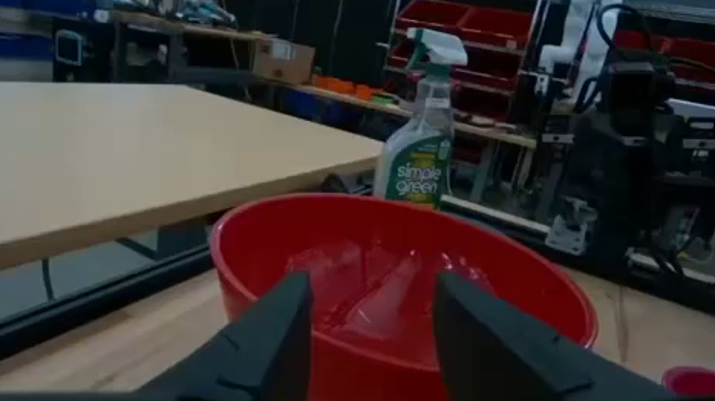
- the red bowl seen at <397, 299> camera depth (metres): 0.41
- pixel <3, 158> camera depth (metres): 0.58
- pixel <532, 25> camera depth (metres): 3.93
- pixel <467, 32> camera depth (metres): 4.15
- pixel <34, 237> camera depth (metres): 0.42
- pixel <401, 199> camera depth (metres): 0.69
